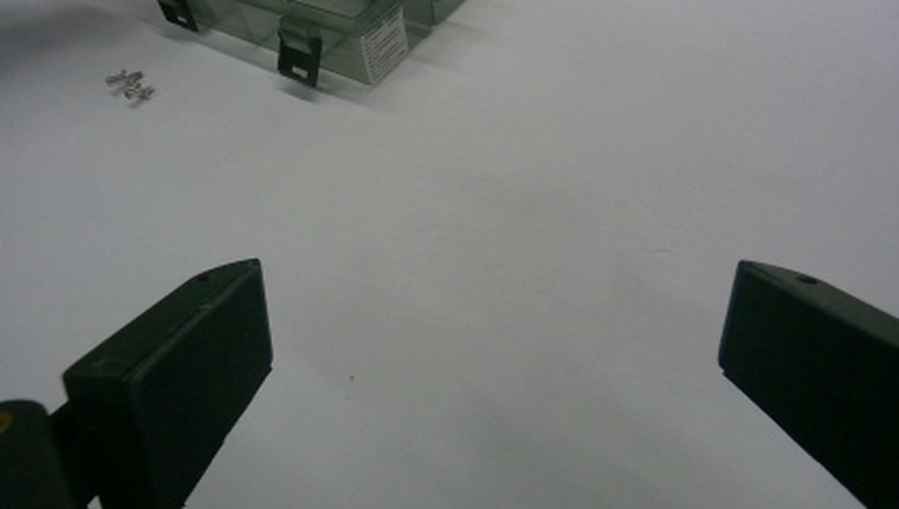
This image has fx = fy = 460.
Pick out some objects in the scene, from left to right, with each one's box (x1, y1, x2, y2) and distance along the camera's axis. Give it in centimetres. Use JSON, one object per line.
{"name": "small metal screw", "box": [106, 70, 144, 85], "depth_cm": 28.6}
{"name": "small metal screw", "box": [125, 83, 155, 100], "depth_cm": 27.4}

